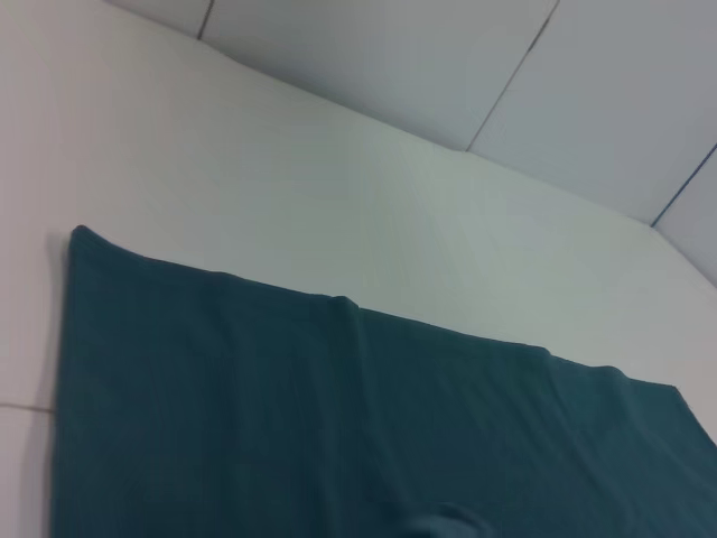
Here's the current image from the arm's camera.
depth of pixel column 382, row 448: 0.37 meters.
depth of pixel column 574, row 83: 0.93 meters.
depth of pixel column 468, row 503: 0.37 meters.
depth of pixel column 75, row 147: 0.48 meters.
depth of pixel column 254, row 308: 0.42 meters.
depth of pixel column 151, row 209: 0.46 meters.
